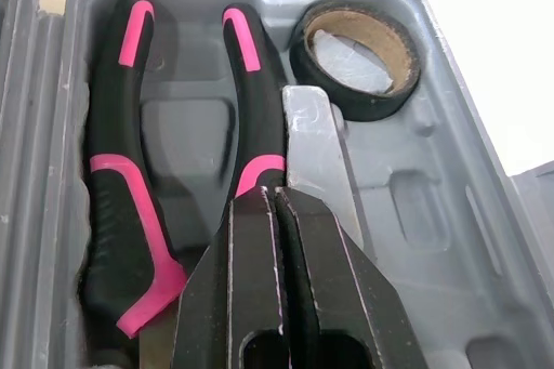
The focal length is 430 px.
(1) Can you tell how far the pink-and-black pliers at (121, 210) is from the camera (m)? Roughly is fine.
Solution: Approximately 0.10 meters.
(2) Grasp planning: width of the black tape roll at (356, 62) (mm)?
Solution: Approximately 39 millimeters.
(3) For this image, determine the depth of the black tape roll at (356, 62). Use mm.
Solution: Approximately 132 millimeters.
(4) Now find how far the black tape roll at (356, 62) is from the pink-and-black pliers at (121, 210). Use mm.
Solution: Approximately 85 millimeters.
